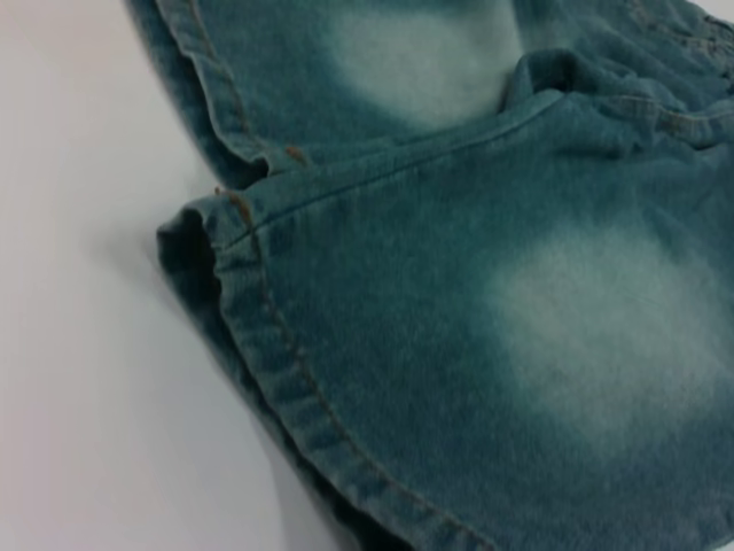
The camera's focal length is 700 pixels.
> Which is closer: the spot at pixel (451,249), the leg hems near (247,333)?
The leg hems near (247,333)
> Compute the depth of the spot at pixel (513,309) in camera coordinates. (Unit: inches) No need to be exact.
11 in
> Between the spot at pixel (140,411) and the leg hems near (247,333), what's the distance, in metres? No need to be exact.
0.04 m
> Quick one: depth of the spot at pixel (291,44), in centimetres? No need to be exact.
32 cm
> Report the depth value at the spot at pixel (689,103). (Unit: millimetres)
454 mm
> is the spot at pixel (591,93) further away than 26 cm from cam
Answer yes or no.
Yes
